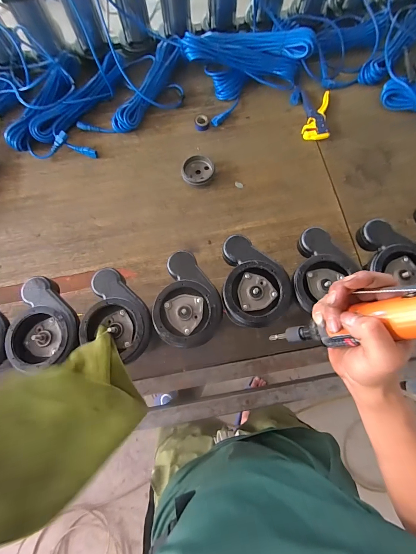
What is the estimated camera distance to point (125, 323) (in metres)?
0.48

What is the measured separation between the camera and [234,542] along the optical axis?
28.9 cm

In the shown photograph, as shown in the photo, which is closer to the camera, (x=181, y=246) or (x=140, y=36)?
(x=181, y=246)

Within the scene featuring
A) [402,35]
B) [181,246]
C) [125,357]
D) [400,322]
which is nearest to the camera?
[400,322]

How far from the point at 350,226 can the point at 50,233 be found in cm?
79.1

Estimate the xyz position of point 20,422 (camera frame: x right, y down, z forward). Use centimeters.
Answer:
(-21.9, 17.0, 31.1)

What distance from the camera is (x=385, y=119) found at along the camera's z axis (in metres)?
0.77

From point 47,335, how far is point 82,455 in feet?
0.72

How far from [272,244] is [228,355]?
0.30 m

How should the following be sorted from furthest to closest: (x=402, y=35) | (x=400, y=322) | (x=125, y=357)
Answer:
(x=402, y=35)
(x=125, y=357)
(x=400, y=322)

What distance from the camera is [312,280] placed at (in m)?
0.48

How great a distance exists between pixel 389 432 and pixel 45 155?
0.97 metres

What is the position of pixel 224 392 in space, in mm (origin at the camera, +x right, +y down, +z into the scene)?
(83, 587, 1355)

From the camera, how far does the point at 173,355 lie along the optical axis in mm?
614

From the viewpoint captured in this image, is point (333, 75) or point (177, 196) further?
point (333, 75)

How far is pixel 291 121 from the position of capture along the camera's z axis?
79.4 centimetres

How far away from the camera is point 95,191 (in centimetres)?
74.3

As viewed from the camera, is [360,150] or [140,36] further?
[140,36]

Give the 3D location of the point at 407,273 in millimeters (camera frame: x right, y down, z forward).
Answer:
(346, -6, 462)

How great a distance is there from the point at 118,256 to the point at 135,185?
21.3 cm

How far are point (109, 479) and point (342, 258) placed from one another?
153.1 centimetres

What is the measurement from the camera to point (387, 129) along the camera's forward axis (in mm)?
759

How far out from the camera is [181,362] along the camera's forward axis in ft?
2.00
